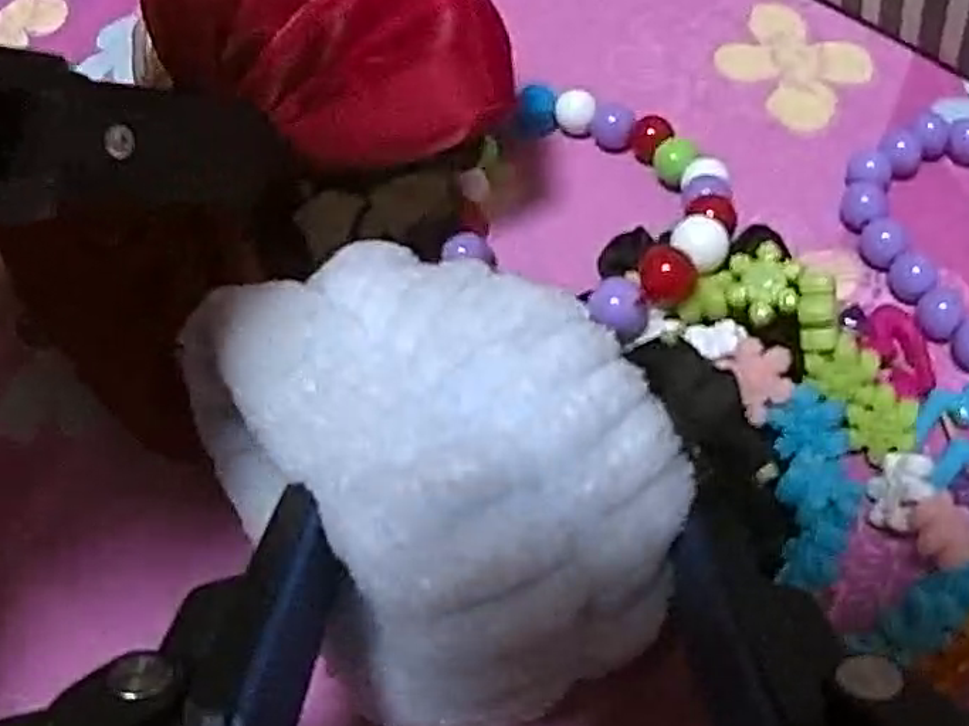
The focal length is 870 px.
Prompt: Edge to edge, how wide is the white fluffy scrunchie at pixel x=502, y=484, in mm?
Response: 46

Prompt: Between the red satin bow at pixel x=385, y=68 and the white fluffy scrunchie at pixel x=502, y=484, what's the distance, in mm?
Response: 76

Prompt: Depth to the white fluffy scrunchie at pixel x=502, y=484, please. Answer in mm.
Response: 105

